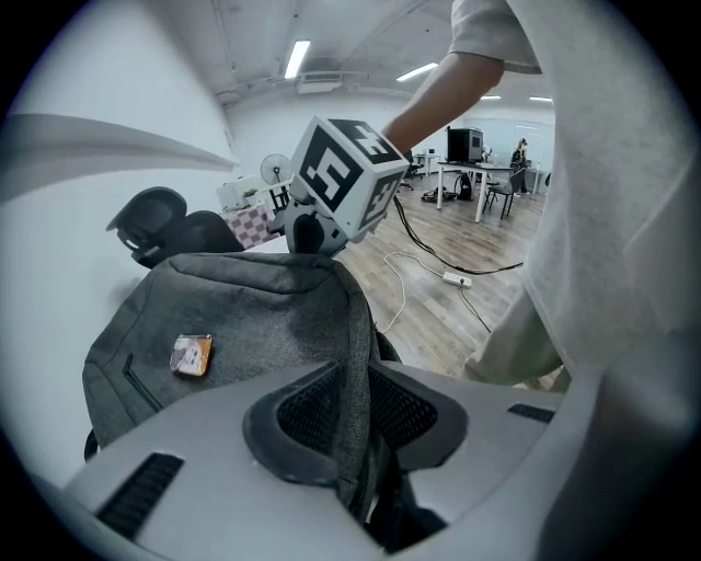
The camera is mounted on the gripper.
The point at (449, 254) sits 56.8 inches from the camera.
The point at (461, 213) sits 85.1 inches from the camera.
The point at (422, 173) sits 165.6 inches from the camera.
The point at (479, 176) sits 102.7 inches from the camera.
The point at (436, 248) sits 61.7 inches from the camera.
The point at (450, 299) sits 41.5 inches from the camera.
